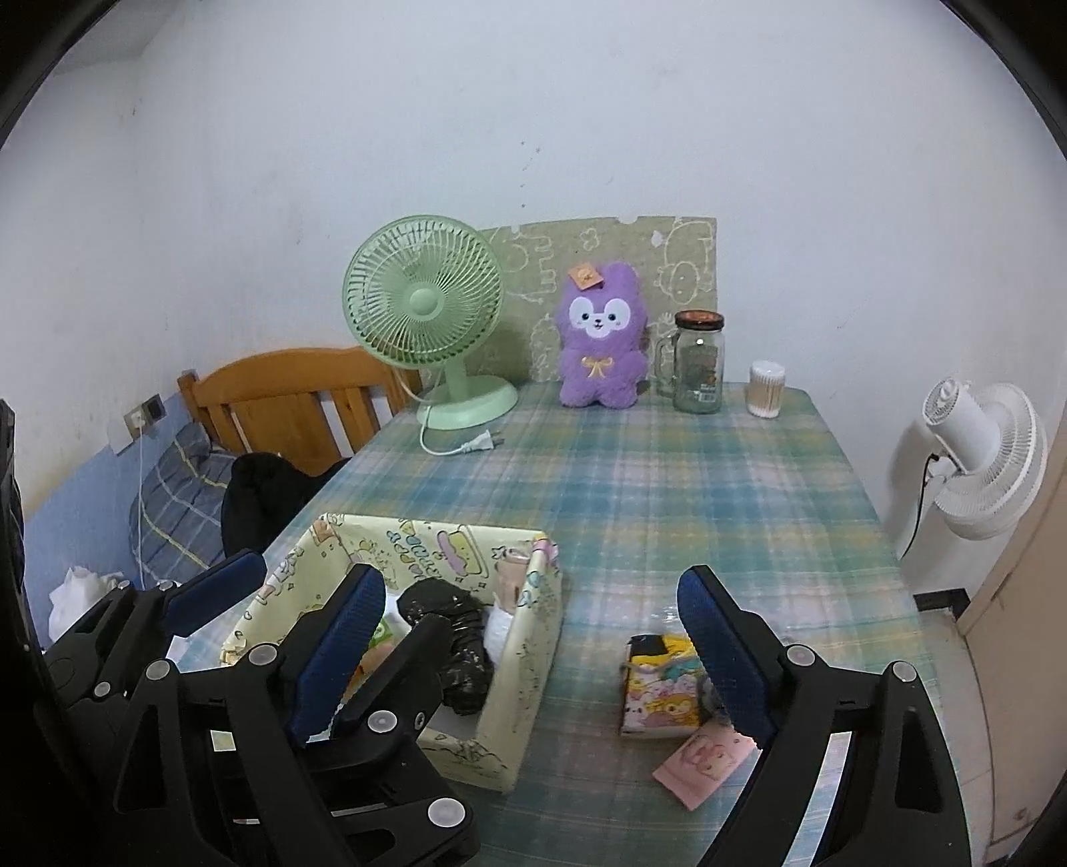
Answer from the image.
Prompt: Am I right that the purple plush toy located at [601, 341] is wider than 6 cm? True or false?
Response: true

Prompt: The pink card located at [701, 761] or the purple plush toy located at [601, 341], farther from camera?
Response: the purple plush toy

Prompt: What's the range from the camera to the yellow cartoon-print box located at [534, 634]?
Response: 222 mm

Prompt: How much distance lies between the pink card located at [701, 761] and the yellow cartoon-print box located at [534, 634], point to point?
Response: 141 mm

